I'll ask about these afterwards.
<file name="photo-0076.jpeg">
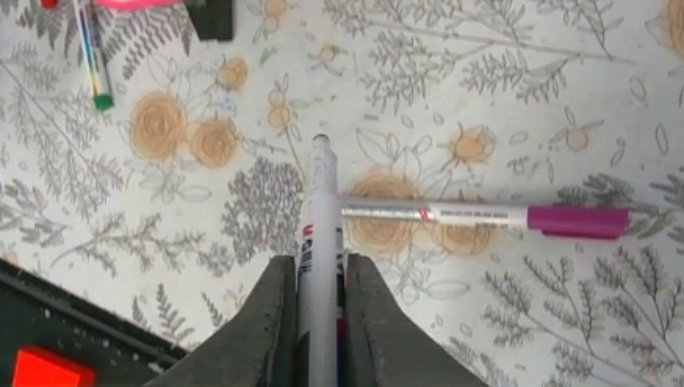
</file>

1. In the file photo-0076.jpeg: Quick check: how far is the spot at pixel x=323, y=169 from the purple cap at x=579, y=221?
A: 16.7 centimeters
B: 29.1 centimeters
A
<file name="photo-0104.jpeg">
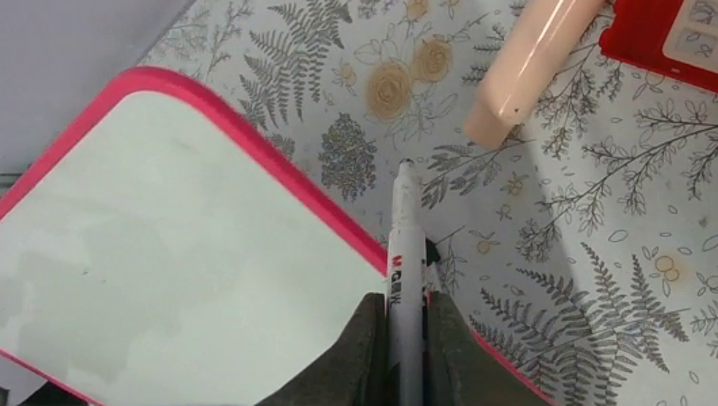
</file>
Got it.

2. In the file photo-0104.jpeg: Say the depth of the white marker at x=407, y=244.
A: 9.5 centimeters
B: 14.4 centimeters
B
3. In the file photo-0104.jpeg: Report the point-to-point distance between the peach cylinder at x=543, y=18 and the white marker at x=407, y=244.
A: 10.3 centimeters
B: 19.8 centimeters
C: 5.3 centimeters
B
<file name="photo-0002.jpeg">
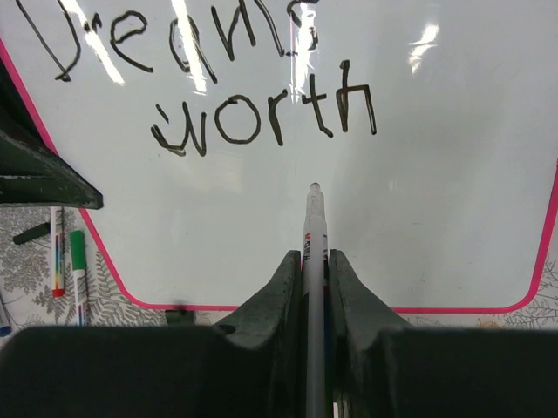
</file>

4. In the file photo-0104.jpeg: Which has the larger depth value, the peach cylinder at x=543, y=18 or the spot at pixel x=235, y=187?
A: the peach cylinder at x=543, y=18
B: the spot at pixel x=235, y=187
A
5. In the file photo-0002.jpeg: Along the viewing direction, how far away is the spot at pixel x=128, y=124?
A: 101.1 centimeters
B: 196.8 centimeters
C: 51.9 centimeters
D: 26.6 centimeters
D
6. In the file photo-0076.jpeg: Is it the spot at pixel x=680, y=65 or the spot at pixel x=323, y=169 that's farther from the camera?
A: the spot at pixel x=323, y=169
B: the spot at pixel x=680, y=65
B
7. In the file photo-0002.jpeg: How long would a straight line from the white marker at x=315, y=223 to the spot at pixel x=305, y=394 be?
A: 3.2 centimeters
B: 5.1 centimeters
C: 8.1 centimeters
C
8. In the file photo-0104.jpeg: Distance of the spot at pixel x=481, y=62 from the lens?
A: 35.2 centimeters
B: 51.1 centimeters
A
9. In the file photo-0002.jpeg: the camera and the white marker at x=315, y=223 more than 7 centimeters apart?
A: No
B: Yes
B
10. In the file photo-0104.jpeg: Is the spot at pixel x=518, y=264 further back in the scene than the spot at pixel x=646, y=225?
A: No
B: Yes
B
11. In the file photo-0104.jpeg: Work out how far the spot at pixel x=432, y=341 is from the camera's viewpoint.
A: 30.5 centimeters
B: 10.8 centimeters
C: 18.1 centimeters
B
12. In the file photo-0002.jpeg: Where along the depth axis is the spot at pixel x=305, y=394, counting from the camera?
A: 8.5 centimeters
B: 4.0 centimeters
A
